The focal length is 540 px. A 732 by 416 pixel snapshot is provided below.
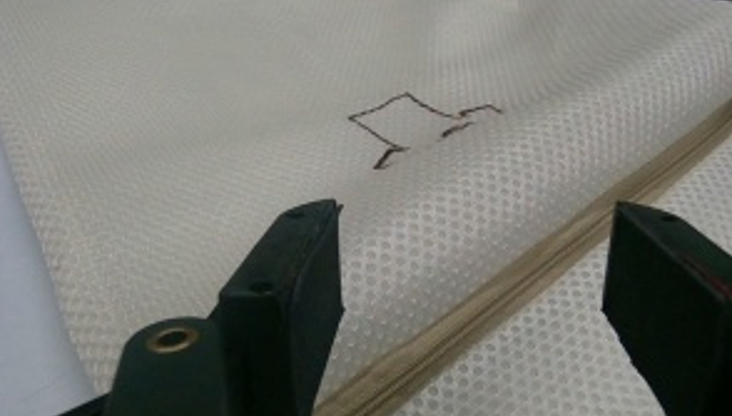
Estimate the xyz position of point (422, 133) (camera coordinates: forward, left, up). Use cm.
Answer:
(24.4, -2.6, 3.4)

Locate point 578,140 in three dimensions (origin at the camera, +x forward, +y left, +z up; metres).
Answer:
(0.170, -0.069, 0.022)

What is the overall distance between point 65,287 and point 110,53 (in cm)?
15.3

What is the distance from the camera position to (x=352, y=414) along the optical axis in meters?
0.123

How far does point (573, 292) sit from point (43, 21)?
299 mm

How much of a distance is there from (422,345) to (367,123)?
12.8 centimetres

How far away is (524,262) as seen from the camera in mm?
158

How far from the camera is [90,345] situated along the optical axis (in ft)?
0.522

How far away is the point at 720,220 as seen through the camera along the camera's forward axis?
0.594 feet

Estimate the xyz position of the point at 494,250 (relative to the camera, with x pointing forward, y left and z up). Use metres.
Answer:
(0.153, -0.037, -0.012)

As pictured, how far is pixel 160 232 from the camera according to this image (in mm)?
194

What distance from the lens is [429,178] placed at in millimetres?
162

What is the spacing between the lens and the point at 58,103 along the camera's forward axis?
0.248 m

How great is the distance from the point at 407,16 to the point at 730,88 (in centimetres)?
20.0

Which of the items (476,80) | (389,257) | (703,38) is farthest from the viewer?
(476,80)

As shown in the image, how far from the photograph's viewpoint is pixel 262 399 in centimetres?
7.2

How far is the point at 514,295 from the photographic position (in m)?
0.156

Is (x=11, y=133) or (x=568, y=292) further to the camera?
(x=11, y=133)

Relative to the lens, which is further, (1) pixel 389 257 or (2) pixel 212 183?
(2) pixel 212 183

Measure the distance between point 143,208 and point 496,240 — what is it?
0.417ft

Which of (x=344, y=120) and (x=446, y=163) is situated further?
(x=344, y=120)

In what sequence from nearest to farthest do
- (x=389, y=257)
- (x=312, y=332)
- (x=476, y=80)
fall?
(x=312, y=332), (x=389, y=257), (x=476, y=80)

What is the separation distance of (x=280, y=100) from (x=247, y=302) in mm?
200
